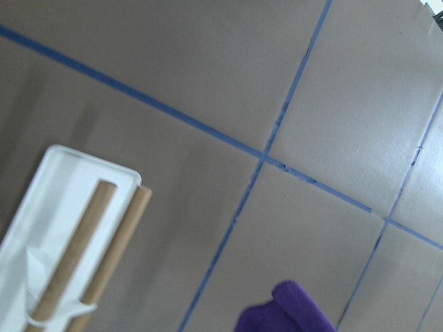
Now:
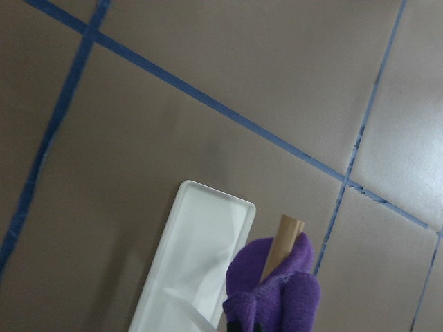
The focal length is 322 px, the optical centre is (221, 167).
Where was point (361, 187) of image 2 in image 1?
[284, 165]
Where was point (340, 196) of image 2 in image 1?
[255, 172]
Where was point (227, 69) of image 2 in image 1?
[105, 32]
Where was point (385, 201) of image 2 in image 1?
[314, 181]
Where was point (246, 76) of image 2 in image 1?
[130, 41]
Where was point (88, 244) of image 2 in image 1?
out of view
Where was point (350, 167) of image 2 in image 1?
[269, 143]
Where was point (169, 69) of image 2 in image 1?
[30, 30]
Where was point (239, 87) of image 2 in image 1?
[122, 52]
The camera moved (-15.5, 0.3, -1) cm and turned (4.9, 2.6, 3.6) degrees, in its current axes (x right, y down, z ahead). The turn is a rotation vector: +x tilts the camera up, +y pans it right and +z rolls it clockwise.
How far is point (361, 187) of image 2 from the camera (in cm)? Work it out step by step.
Same point in image 1: (284, 165)
Lens distortion: small
Corrected for the turn = (284, 165) rotated by (-4.9, -2.6, -3.6) degrees = (270, 189)
Parallax in x = 270 - 361 = -91 px
Pixels from centre = 270 - 221 = 49 px
Depth = (focal length * move right - pixels from centre * move ahead) / parallax = (322 * (-15.5) - 49 * (-1)) / (-91) = (-4991 - (-49)) / (-91) = -4942 / (-91) = 54.3 cm
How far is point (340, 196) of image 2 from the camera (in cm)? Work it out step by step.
Same point in image 1: (255, 172)
Lens distortion: small
Corrected for the turn = (255, 172) rotated by (-4.9, -2.6, -3.6) degrees = (242, 198)
Parallax in x = 242 - 340 = -98 px
Pixels from centre = 242 - 221 = 21 px
Depth = (focal length * move right - pixels from centre * move ahead) / parallax = (322 * (-15.5) - 21 * (-1)) / (-98) = (-4991 - (-21)) / (-98) = -4970 / (-98) = 50.7 cm
